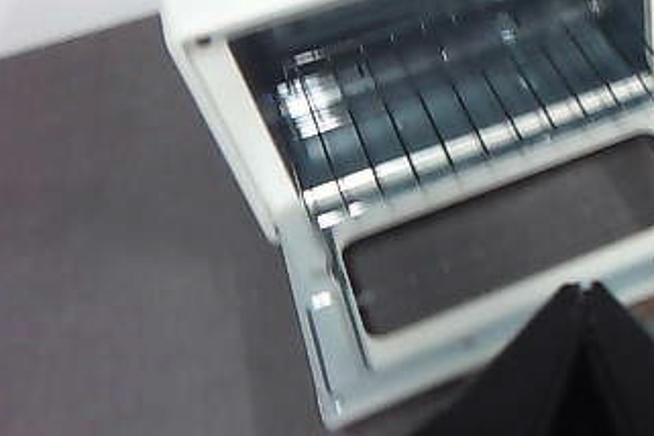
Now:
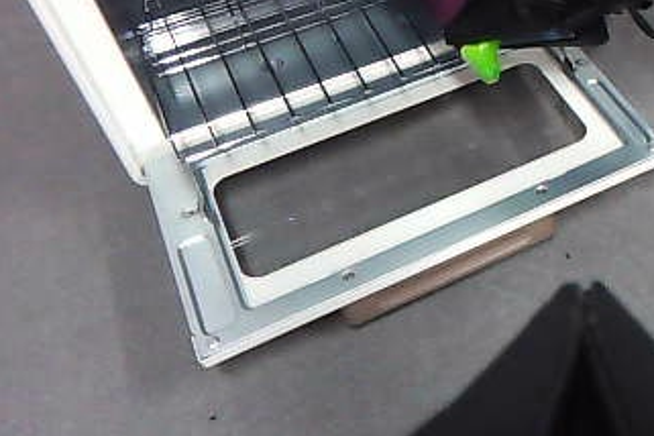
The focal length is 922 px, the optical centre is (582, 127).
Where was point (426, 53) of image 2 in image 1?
[545, 119]
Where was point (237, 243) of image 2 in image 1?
[362, 304]
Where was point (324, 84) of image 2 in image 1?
[447, 147]
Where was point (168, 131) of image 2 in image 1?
[300, 190]
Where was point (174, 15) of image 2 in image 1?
[310, 80]
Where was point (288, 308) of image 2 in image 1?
[408, 371]
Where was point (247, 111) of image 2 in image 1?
[374, 172]
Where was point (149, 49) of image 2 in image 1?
[287, 114]
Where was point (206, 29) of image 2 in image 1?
[339, 94]
